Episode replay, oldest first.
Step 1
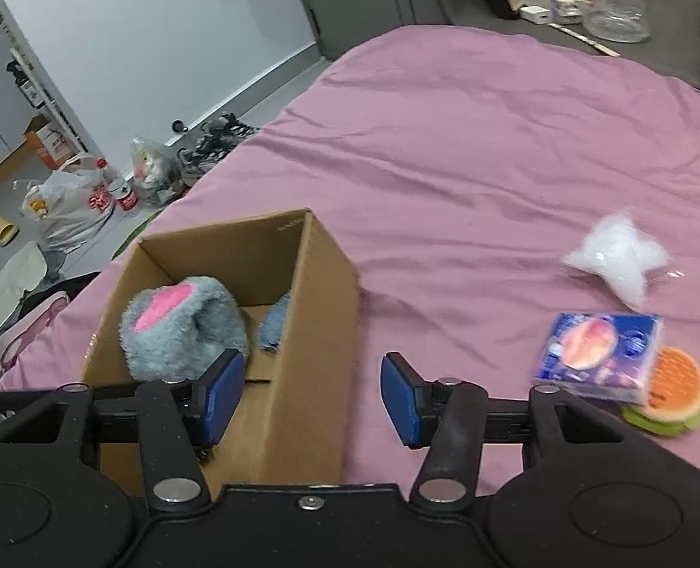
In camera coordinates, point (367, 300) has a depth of thirty-three centimetres.
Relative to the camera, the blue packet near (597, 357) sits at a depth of twenty-two centimetres.
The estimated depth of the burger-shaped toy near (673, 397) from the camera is twenty centimetres.
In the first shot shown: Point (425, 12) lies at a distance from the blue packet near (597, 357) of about one hundred twenty-one centimetres.
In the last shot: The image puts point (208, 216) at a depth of forty-five centimetres.
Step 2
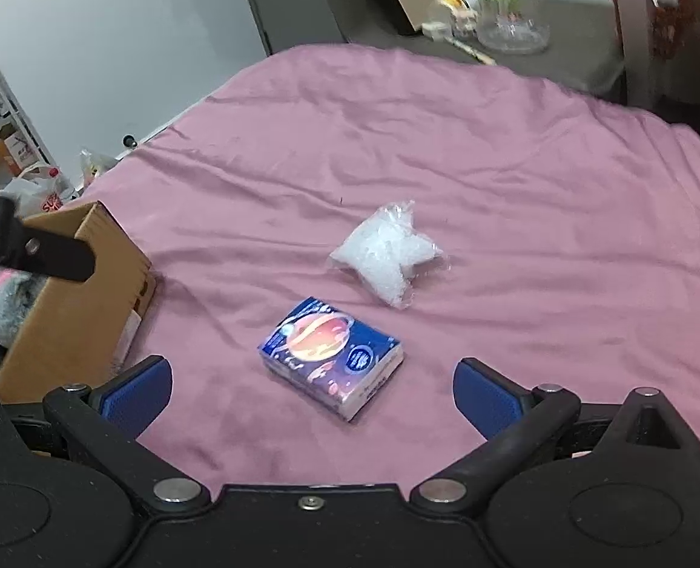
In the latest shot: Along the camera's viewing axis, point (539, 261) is twenty-nine centimetres out.
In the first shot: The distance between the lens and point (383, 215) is thirty-eight centimetres.
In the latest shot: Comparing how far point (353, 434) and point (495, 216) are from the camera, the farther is point (495, 216).
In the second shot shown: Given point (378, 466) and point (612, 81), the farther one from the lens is point (612, 81).
